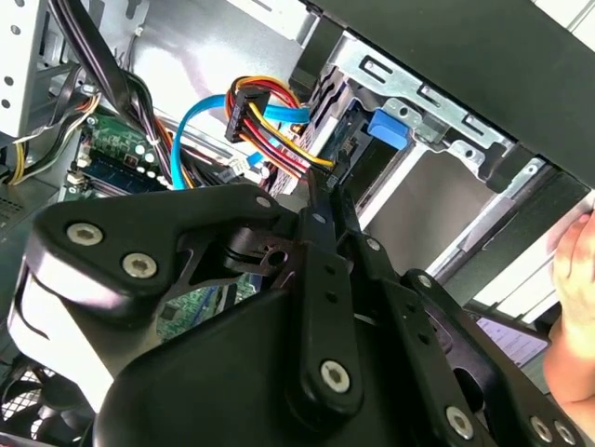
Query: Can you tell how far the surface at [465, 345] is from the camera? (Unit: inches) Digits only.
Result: 3.9
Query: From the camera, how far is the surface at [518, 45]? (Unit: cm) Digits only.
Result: 12.4
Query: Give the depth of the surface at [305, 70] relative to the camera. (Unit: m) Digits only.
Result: 0.133
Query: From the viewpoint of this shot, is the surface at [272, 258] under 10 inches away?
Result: Yes
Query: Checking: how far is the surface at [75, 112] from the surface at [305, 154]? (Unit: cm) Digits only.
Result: 22.3
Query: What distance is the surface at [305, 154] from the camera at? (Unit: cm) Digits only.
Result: 16.0
